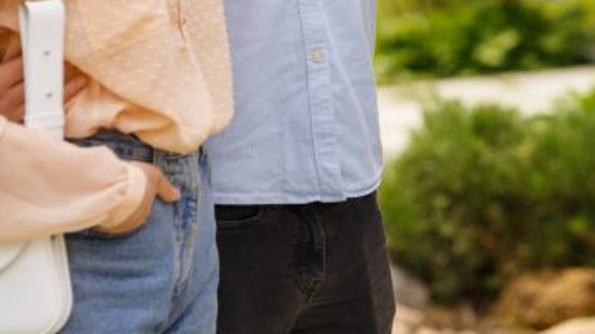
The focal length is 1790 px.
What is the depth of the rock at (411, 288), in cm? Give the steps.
Edges: (391, 270), (430, 300)
Physical size ≈ 15.5 cm
Size in pixels = √((430 - 391)² + (300 - 270)²) = 49 px
Depth = focal length × physical size / size in pixels = 1790 × 15.5 / 49 = 566.2 cm
